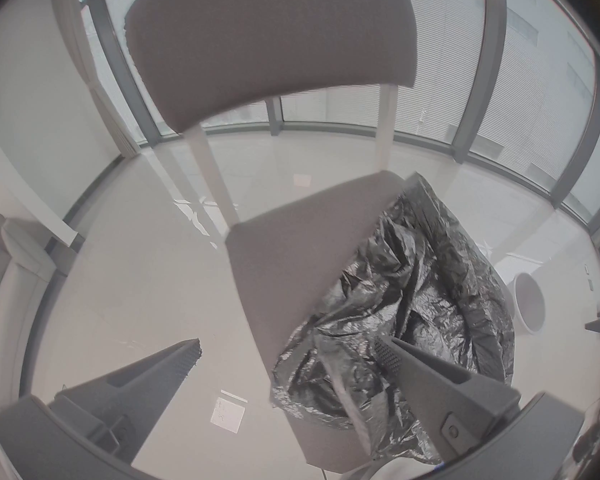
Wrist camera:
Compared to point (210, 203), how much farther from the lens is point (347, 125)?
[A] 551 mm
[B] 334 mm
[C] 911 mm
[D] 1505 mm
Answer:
B
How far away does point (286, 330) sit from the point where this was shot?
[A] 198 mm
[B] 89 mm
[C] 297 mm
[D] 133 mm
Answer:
A
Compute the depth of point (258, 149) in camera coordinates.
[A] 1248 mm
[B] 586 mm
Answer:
A
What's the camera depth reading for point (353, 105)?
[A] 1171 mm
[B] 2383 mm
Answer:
A
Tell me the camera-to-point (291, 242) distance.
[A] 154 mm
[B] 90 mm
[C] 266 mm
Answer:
C
